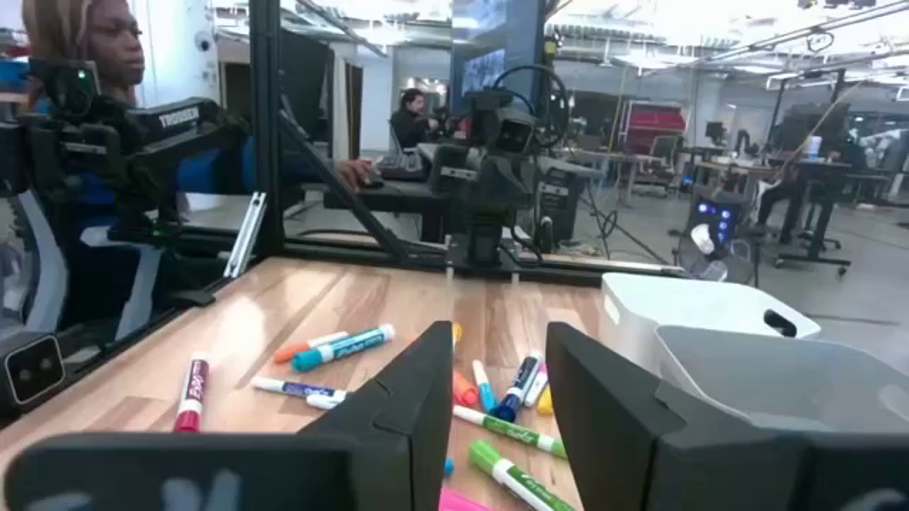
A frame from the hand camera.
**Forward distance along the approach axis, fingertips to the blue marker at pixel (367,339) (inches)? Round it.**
13 inches

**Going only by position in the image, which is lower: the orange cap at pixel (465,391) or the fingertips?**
the orange cap at pixel (465,391)

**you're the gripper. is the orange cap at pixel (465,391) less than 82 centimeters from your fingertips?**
yes

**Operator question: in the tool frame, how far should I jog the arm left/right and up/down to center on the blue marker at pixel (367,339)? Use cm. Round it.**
left by 11 centimeters / down by 20 centimeters

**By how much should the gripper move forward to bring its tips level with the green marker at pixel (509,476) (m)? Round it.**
0.15 meters

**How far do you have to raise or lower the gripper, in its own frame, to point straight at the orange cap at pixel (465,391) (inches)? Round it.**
down by 8 inches

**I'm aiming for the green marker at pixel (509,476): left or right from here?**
right

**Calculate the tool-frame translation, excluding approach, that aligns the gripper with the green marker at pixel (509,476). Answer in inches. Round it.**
right by 1 inch and down by 8 inches

